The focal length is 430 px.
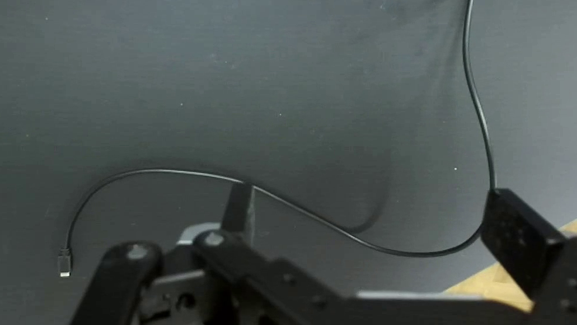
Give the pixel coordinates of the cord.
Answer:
(467,45)

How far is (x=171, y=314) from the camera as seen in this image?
0.375 ft

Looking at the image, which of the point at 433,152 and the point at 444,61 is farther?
the point at 433,152

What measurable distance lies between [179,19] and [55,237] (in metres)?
0.27

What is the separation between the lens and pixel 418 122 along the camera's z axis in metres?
0.40

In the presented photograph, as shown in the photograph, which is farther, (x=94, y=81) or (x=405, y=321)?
(x=94, y=81)

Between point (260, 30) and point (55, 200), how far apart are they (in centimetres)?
27.1

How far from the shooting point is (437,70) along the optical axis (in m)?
0.38

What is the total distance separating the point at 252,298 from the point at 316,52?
1.025ft

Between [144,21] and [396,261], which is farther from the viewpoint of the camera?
[396,261]

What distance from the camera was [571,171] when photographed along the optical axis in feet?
1.39

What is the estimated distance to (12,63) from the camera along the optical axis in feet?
1.25

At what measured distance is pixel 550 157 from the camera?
41.8 centimetres

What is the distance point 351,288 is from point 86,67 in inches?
13.97

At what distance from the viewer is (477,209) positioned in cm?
44.2

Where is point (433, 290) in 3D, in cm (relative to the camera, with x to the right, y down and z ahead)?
(16.3, 14.4, 48.8)

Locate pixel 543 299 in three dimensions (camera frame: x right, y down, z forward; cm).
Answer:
(5.2, 2.8, 8.8)

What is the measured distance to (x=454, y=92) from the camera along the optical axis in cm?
39.1
